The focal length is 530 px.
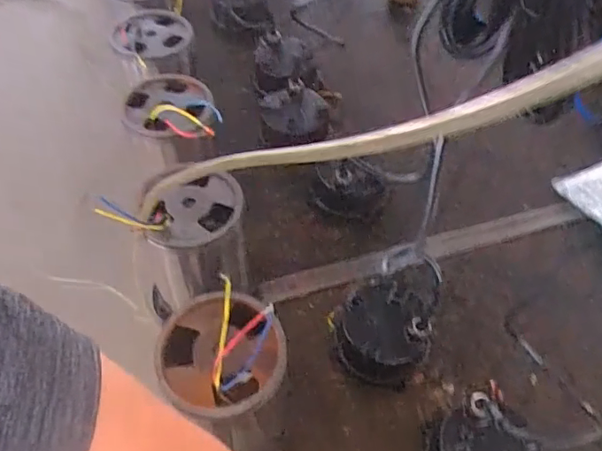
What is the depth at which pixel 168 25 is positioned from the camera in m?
0.79

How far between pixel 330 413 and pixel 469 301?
0.26 metres

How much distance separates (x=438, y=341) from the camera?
28.17 inches

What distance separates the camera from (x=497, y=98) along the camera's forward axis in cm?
19.0

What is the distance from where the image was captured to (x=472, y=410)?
0.58m

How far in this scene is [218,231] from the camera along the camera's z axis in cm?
57.5

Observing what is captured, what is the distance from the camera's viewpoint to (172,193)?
60.2 cm

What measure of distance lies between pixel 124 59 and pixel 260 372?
0.51m

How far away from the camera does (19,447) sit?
0.728 ft

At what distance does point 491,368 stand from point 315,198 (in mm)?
344

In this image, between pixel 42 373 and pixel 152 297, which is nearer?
pixel 42 373

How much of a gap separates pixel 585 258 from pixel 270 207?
47.0 centimetres

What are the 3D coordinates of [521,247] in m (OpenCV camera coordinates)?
(0.333, 0.033, 0.790)

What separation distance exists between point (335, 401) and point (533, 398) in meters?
0.25

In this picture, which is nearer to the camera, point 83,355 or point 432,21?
point 83,355

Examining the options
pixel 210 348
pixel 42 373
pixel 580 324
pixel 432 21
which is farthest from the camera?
pixel 580 324

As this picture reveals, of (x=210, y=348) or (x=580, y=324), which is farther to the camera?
(x=580, y=324)

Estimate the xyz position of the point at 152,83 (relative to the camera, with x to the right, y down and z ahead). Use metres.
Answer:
(-0.196, -0.188, 0.714)

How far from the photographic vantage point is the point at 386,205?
0.80 m

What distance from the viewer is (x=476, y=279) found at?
0.77m

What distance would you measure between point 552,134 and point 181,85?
2.242ft

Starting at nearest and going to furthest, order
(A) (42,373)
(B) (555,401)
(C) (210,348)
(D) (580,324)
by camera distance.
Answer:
(A) (42,373)
(C) (210,348)
(B) (555,401)
(D) (580,324)

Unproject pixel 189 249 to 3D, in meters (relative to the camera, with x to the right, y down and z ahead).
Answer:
(-0.117, 0.026, 0.565)
